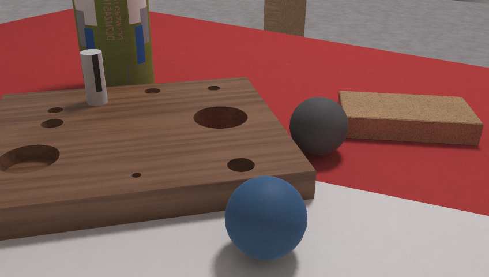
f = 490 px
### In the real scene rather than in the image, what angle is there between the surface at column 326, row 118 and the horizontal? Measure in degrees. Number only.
50

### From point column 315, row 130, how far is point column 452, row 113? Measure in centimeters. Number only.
13

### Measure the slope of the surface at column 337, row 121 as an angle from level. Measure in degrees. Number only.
61

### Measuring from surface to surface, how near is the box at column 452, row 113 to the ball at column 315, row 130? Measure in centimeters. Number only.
1

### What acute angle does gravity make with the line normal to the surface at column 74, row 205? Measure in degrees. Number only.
90

